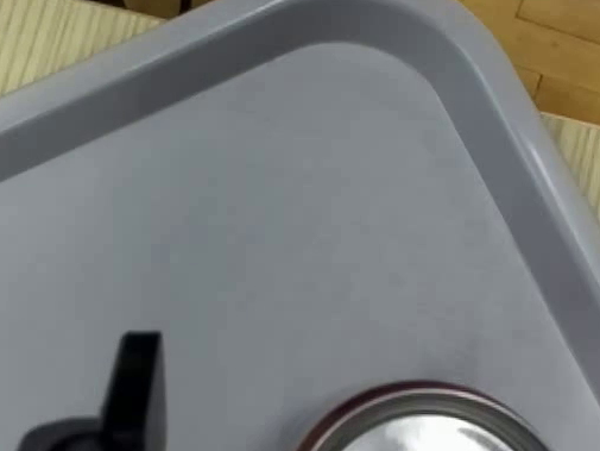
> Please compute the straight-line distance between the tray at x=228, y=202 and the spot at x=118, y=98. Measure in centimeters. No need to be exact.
5 centimeters.
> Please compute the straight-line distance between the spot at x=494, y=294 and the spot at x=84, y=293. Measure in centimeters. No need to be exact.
13 centimeters.
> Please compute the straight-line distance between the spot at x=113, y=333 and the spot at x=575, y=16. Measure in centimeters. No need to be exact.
96 centimeters.
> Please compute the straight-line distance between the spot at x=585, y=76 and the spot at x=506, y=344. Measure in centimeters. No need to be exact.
88 centimeters.
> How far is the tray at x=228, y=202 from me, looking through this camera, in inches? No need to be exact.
11 inches.
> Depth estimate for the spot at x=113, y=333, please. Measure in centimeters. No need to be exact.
27 centimeters.
